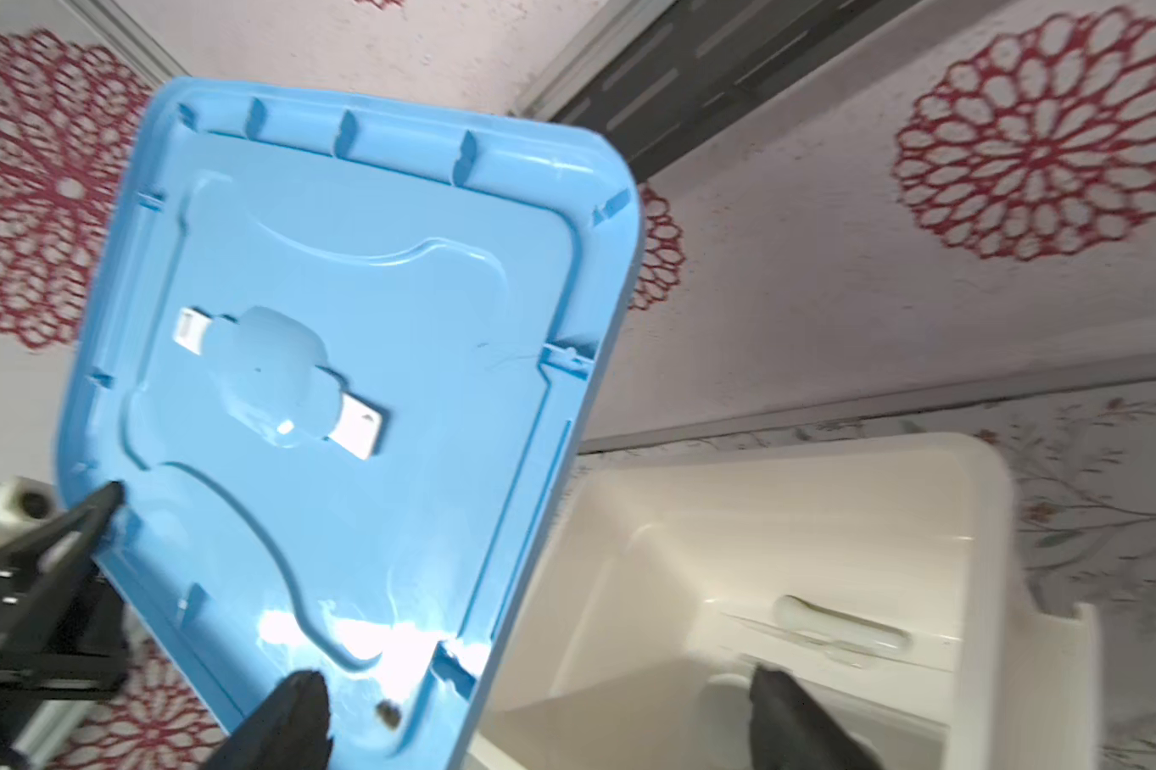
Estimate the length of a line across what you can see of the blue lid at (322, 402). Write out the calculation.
True size ≈ 24.6 cm
Opposite edges: (219, 720), (418, 107)
Size in the image = sqrt((418 - 219)^2 + (720 - 107)^2) = 644 px
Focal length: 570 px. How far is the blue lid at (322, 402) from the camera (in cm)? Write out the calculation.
Depth = focal length * true size / size in the image = 570 * 24.6 / 644 = 21.8 cm
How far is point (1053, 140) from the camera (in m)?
0.377
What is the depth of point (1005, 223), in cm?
42.7
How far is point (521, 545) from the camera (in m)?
0.184
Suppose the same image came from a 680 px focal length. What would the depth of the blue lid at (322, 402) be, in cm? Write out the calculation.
Depth = focal length * true size / size in the image = 680 * 24.6 / 644 = 26.0 cm
